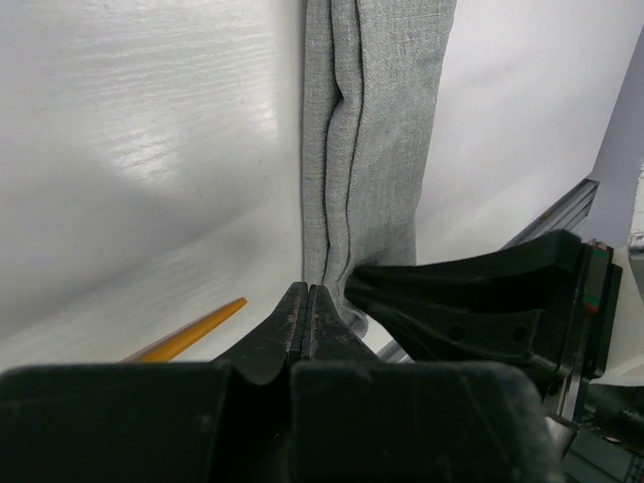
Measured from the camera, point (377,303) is 22.3 centimetres away.
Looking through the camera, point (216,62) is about 14.4 centimetres away.
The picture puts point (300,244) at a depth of 21.5 centimetres.
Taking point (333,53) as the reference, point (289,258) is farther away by 4.7 centimetres.
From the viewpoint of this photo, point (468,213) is 35.7 centimetres away.
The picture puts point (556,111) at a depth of 41.9 centimetres.
